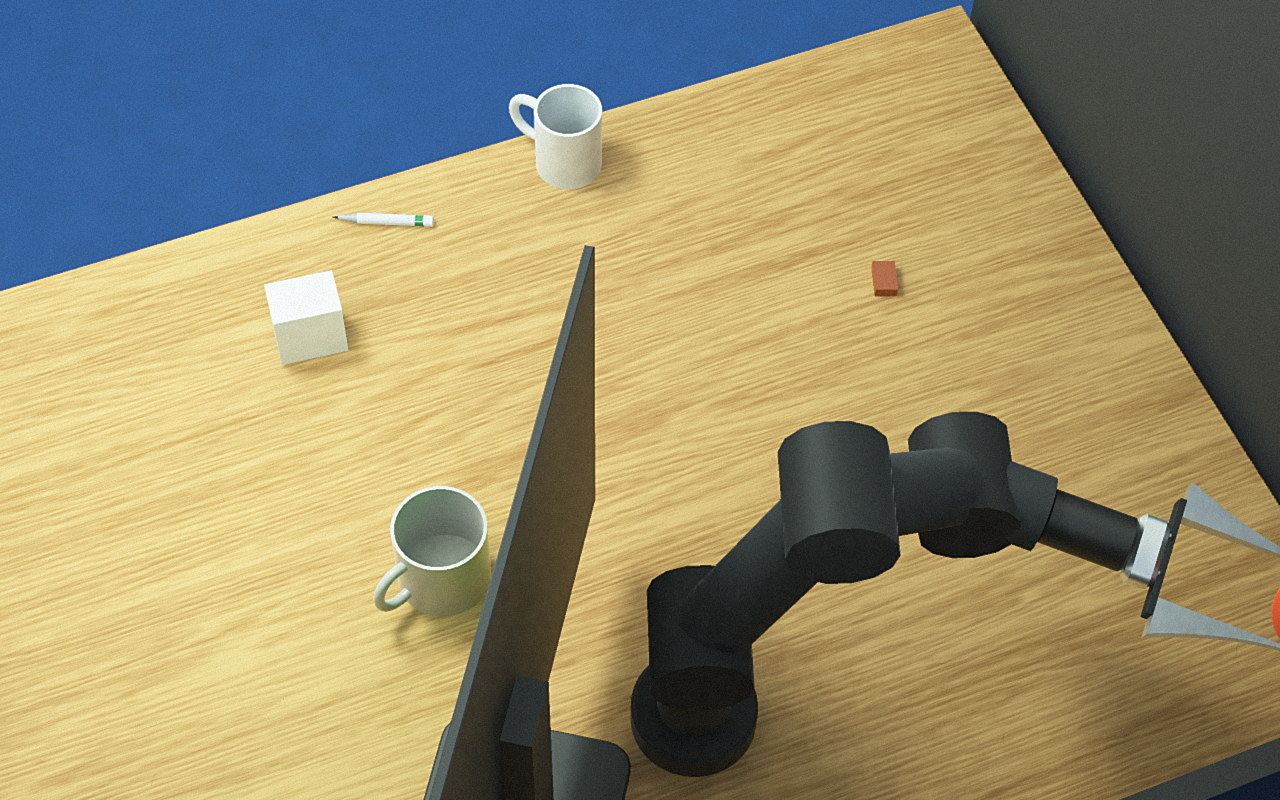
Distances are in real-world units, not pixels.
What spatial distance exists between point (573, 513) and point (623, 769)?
0.793 ft

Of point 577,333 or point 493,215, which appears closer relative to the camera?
point 577,333

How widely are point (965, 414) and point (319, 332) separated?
0.661m

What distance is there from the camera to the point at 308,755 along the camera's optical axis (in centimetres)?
199.7

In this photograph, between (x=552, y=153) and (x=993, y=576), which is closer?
(x=993, y=576)

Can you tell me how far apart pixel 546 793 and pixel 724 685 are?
170 millimetres

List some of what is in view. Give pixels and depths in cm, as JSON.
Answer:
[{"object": "block", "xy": [306, 317], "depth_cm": 216.7}, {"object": "mug", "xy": [564, 134], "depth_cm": 227.4}]

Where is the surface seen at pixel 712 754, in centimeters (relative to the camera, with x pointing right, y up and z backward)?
(6.3, -30.6, -196.5)

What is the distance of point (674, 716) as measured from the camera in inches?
76.80

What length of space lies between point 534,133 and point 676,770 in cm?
71.8

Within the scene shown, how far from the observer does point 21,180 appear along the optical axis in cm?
342.4

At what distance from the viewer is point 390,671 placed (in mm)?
2042

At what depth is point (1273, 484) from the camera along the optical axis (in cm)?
219.9

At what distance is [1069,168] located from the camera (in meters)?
2.413

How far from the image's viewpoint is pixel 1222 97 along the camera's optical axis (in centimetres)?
206.0

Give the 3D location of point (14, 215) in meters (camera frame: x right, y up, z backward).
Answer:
(-0.932, 0.275, -3.388)

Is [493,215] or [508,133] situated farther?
[508,133]

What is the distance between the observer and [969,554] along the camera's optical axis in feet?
6.234
